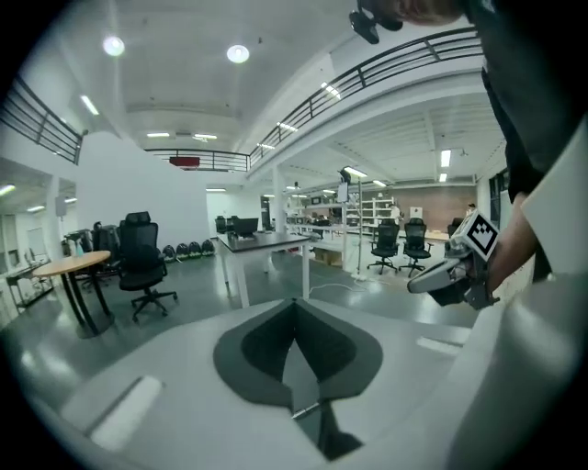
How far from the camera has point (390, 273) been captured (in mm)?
2592

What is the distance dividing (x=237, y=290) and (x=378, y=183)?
632.0 cm

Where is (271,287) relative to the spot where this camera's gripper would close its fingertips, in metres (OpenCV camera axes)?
(-0.316, 0.735, 1.752)

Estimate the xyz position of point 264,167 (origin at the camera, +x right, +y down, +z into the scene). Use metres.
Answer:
(-0.942, -2.092, 4.186)

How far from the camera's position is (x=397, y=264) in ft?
9.770

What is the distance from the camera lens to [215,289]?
1747 mm

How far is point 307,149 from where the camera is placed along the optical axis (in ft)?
8.754

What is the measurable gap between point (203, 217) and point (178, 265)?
1.466 metres

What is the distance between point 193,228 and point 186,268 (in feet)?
4.090

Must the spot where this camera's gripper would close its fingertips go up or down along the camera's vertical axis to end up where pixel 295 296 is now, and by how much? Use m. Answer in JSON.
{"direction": "down", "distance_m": 0.754}

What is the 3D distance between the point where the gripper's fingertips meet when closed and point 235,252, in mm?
1018

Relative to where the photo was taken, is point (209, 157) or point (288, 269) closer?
point (288, 269)

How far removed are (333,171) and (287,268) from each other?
4215mm

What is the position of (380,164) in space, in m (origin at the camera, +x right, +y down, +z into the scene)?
(2.956, -2.284, 3.959)

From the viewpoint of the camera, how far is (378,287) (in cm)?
165.4

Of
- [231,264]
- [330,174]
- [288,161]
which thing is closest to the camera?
[231,264]

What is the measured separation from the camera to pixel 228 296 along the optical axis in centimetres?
161.6

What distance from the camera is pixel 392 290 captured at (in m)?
1.539

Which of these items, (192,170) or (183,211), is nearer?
(183,211)

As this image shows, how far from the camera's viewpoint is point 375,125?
64.54 inches

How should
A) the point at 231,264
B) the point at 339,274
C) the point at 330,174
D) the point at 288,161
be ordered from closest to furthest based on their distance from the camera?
the point at 339,274 < the point at 231,264 < the point at 288,161 < the point at 330,174

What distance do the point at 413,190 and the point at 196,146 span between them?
37.164ft

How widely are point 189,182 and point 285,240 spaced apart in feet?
11.534

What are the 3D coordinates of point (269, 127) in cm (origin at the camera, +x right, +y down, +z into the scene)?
(-110.7, -492.7, 552.6)

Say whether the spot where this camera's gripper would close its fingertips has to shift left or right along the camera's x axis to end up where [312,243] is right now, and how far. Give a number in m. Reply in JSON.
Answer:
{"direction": "right", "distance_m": 0.424}

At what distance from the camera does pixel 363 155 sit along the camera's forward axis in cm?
344.4

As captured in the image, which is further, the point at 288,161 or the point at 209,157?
the point at 209,157
